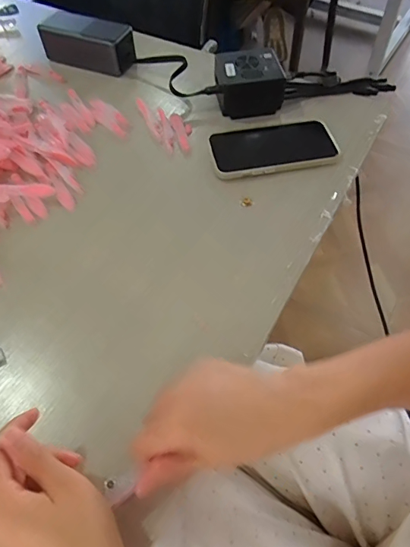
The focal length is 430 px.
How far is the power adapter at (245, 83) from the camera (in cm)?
53.7
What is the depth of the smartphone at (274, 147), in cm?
50.3
